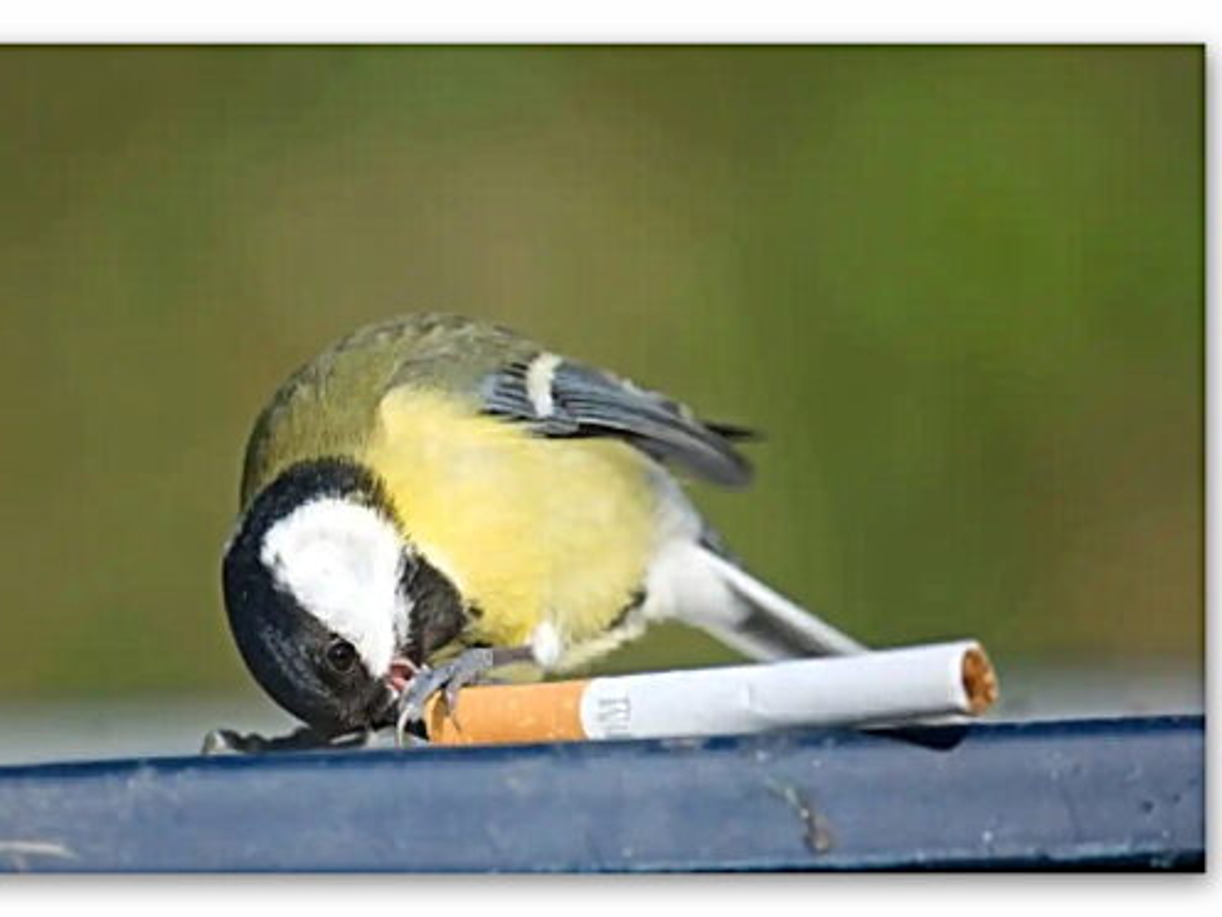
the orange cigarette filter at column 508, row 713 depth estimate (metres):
0.563
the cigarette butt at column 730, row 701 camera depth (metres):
0.529
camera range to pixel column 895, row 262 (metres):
0.633
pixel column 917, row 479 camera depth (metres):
0.627
